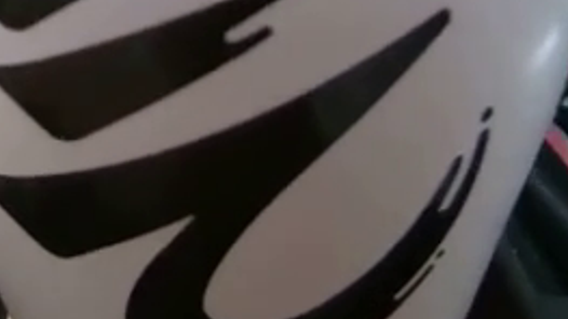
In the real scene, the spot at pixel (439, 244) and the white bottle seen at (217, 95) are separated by 2.9 centimetres, point to point.
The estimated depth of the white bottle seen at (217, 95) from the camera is 5.7 centimetres.
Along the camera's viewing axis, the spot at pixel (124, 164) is 6.1 centimetres out.
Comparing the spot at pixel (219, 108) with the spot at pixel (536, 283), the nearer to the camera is the spot at pixel (219, 108).
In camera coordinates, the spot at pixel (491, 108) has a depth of 6.5 centimetres.
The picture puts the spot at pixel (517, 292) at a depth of 8.6 centimetres.
